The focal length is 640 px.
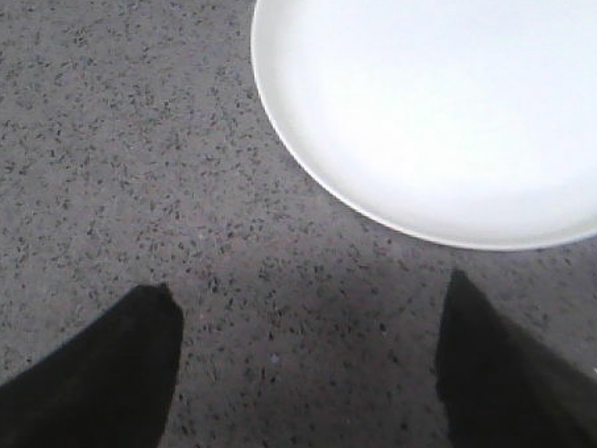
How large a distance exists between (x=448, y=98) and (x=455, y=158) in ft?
0.095

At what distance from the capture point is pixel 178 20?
0.989 ft

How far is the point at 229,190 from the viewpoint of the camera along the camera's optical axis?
266mm

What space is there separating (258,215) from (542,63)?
5.37 inches

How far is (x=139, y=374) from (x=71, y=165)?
198 millimetres

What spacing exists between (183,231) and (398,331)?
3.68 inches

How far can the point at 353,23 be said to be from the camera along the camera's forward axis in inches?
11.39

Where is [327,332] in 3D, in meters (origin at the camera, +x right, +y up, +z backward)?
(0.011, -0.040, -0.241)

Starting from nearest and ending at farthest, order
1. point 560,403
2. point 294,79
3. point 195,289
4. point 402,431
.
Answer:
point 560,403 < point 402,431 < point 195,289 < point 294,79

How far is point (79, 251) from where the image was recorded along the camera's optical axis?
0.264 meters

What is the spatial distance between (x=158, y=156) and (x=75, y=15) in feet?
0.301

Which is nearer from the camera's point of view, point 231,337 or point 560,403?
point 560,403

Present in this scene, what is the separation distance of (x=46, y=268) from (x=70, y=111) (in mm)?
73

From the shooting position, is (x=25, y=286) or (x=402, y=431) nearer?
(x=402, y=431)

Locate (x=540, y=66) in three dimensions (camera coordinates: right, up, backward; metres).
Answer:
(0.103, 0.067, -0.271)

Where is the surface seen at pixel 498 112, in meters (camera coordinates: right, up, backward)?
(0.083, 0.046, -0.265)

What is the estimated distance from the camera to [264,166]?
0.268m

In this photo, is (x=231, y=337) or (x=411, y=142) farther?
(x=411, y=142)

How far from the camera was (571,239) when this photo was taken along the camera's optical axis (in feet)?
0.772

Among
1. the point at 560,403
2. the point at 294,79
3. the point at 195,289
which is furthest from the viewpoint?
the point at 294,79

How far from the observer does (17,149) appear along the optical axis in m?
0.285

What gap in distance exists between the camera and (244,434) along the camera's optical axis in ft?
0.762

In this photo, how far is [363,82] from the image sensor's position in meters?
0.278
